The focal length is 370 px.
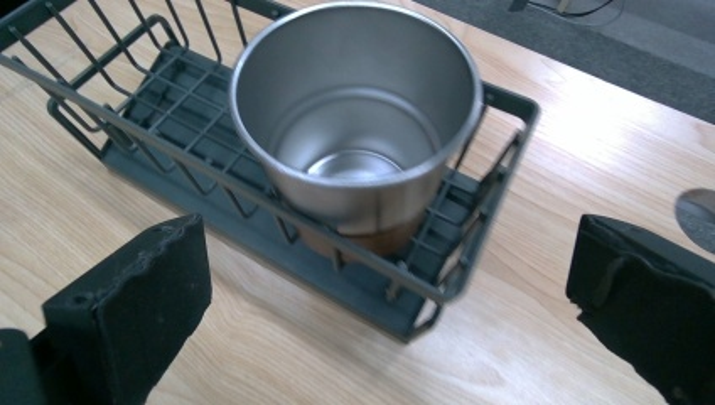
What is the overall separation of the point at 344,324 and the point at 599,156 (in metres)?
0.213

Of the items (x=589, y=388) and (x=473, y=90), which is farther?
(x=589, y=388)

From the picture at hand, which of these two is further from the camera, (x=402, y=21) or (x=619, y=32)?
(x=619, y=32)

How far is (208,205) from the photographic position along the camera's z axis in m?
0.220

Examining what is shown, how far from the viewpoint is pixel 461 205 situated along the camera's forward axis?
202mm

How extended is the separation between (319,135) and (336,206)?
7.5cm

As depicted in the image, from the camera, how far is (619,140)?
0.265m

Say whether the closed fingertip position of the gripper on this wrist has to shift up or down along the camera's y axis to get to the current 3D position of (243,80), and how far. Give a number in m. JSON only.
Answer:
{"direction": "up", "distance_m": 0.048}

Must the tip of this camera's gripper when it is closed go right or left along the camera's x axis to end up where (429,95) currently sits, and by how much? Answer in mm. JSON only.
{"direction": "right", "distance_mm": 20}

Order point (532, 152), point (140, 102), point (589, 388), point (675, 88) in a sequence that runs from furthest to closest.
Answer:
point (675, 88), point (532, 152), point (140, 102), point (589, 388)

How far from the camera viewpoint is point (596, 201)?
24.2 centimetres

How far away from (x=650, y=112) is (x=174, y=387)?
37.0cm

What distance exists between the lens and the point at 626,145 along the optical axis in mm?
263

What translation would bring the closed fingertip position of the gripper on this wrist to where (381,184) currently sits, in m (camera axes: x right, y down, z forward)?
(-0.002, -0.011, -0.017)

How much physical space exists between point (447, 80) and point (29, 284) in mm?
258

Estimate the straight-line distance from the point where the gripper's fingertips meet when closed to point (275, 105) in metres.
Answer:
0.071

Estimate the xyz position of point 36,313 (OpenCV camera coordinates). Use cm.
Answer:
(-18.3, 6.3, 20.8)

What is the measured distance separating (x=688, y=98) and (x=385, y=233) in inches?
57.73

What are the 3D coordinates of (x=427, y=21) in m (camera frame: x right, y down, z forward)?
(0.025, -0.063, 0.127)

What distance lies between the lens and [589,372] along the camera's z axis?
0.196m

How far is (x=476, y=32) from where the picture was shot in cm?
31.5

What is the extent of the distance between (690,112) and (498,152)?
1272 mm

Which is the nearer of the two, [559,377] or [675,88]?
[559,377]

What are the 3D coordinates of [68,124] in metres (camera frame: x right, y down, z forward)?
(-0.165, -0.045, 0.208)

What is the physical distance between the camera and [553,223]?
0.771 feet

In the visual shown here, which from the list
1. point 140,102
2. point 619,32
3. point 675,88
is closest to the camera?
point 140,102

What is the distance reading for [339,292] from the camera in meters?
0.200
